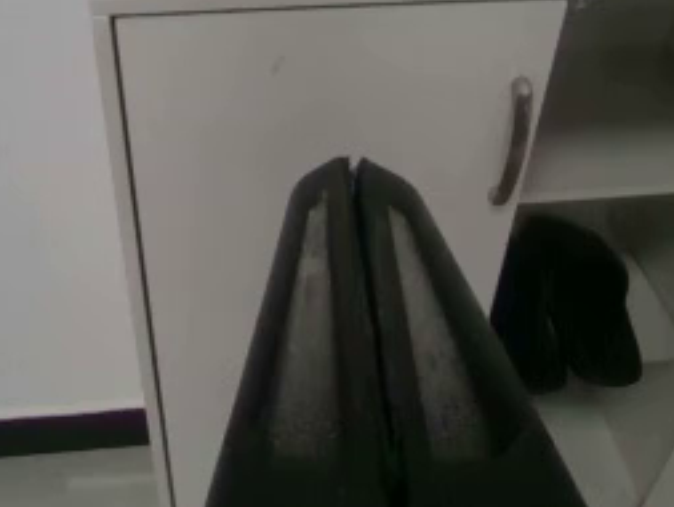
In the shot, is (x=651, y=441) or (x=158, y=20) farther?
(x=651, y=441)

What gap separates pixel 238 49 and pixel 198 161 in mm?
74

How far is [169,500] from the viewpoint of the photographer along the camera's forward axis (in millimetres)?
732

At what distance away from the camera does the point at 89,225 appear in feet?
2.95

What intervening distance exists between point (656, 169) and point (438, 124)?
277 mm

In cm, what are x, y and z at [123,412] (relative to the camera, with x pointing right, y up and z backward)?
(-27.5, -20.4, -111.0)

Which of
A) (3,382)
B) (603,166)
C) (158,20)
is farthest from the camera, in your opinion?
(3,382)

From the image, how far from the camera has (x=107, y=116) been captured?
0.45 m

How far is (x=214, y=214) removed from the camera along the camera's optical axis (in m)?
0.52

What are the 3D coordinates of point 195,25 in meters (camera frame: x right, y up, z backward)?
(-0.072, 0.115, -0.433)

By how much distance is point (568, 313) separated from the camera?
2.882ft

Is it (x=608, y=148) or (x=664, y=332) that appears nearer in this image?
(x=608, y=148)

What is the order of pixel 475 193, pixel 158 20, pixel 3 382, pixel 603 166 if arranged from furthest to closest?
pixel 3 382 > pixel 603 166 > pixel 475 193 > pixel 158 20

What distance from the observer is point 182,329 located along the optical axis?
0.58 metres

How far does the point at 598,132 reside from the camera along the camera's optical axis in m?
0.73

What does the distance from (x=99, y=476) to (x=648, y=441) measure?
2.194 ft

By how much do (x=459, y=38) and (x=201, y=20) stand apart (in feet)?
0.47

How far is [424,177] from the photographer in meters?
0.54

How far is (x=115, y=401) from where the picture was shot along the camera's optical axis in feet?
3.63

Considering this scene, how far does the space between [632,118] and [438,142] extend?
315mm

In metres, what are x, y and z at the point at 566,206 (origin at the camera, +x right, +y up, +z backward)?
(0.256, 0.053, -0.994)

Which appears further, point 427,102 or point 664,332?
point 664,332

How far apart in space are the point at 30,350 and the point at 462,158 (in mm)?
671
